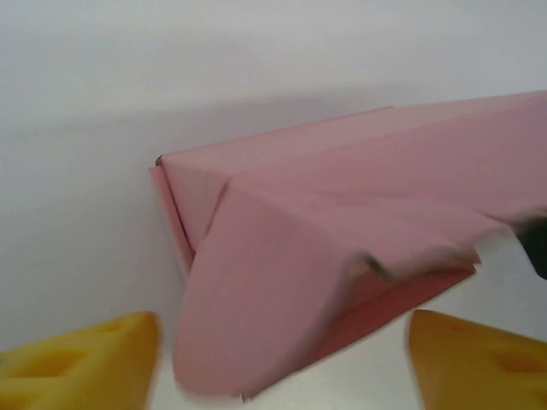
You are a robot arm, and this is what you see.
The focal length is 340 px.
Check whether the distance from the camera to pixel (33, 227) is below 81 mm. Answer yes or no. no
How much distance separates the camera from pixel (51, 192)? Tell me briefly. Maybe 169 mm.
Estimate the camera's range to pixel (103, 161). Tell me briefly. Roughly 182 mm from the viewpoint.
What's the range from the camera to pixel (179, 26)? Tell me briefly. Close to 228 mm.
Depth comparison between pixel (211, 44) and pixel (437, 95): which is farther? Tell me briefly. Farther: pixel (437, 95)
